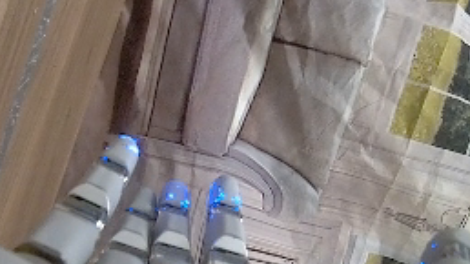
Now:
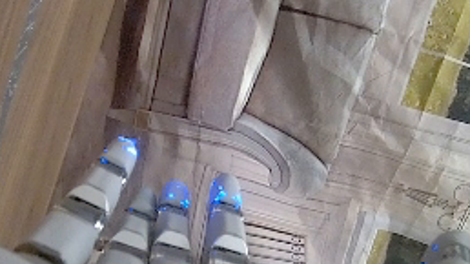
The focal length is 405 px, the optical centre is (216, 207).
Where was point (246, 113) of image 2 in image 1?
[240, 139]
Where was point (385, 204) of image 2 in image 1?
[375, 228]
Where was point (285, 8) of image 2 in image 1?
[277, 40]
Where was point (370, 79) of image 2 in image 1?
[359, 108]
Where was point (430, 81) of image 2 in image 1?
[417, 110]
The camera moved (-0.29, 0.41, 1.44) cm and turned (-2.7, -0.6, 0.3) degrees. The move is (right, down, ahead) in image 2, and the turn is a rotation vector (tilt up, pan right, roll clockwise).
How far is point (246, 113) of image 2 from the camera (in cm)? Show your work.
Match in image 1: (240, 139)
Lens distortion: small, but non-square pixels can throw off triangulation
Depth: about 62.3 cm
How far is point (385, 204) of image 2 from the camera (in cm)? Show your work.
Match in image 1: (375, 228)
Lens distortion: small
With the camera's turn undone = (375, 228) rotated by (2.7, 0.6, -0.3) degrees = (380, 208)
Shift in x = 380 - 385 = -5 px, too small to triangulate
Depth: about 66.2 cm
